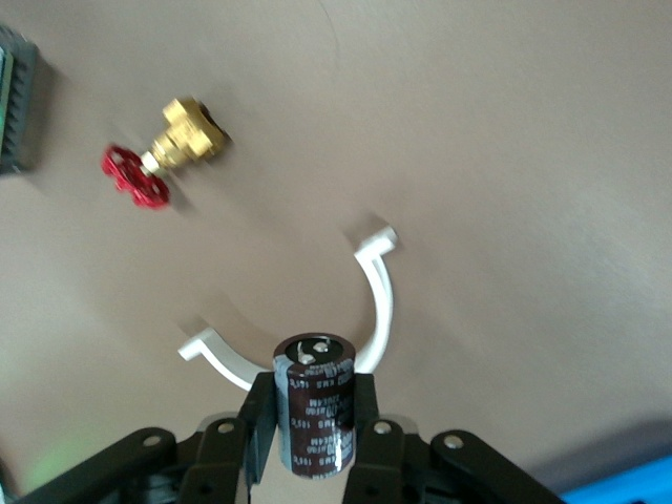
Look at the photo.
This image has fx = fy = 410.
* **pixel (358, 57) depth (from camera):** 24.8 cm.
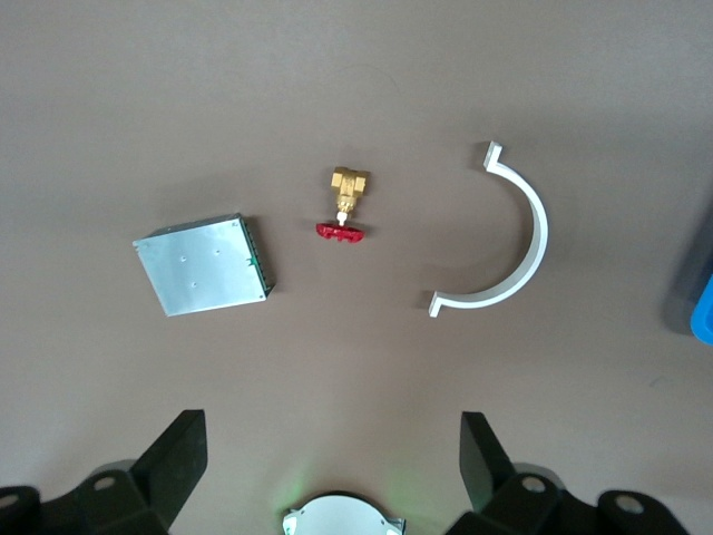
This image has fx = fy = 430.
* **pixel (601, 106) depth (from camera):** 41.2 cm.
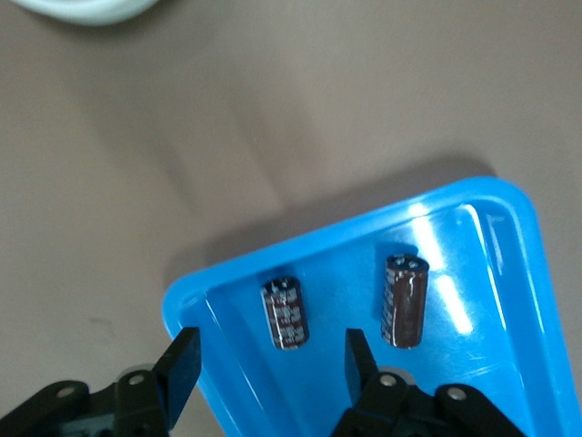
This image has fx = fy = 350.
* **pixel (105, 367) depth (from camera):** 31.9 cm.
